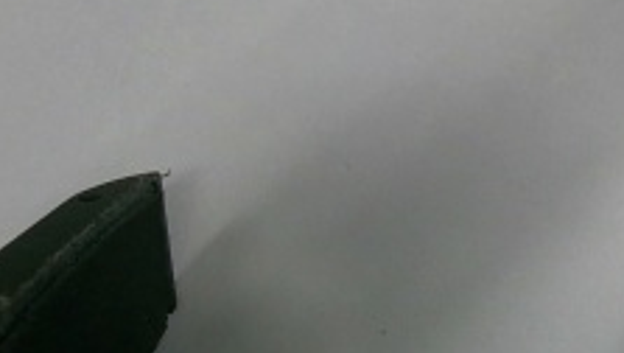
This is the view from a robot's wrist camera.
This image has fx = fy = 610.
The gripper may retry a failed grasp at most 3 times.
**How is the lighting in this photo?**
Dim, with soft shadows

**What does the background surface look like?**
It is a plain, pale grey surface with a few tiny specks.

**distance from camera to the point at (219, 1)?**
around 13.5 cm

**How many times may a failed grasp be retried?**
A failed grasp may be retried at most 3 times.

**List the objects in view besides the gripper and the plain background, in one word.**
None

